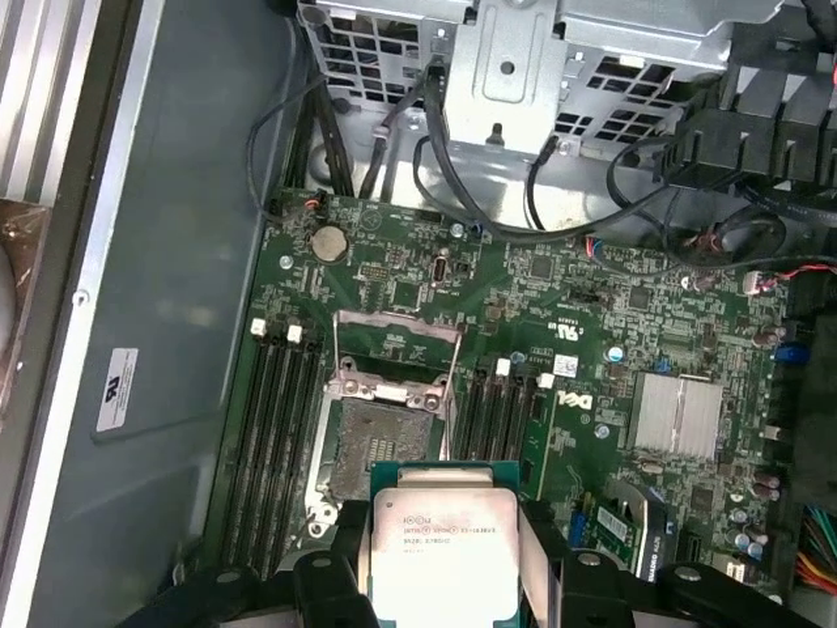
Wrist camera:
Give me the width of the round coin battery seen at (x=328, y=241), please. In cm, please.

2.2 cm or so.

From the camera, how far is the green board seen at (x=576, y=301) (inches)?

11.7 in, roughly.

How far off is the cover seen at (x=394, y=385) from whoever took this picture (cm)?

Looks like 28.5 cm.

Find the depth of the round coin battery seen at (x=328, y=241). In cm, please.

Depth: 29.6 cm.

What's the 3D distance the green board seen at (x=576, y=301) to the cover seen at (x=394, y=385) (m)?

Somewhere around 0.114 m.

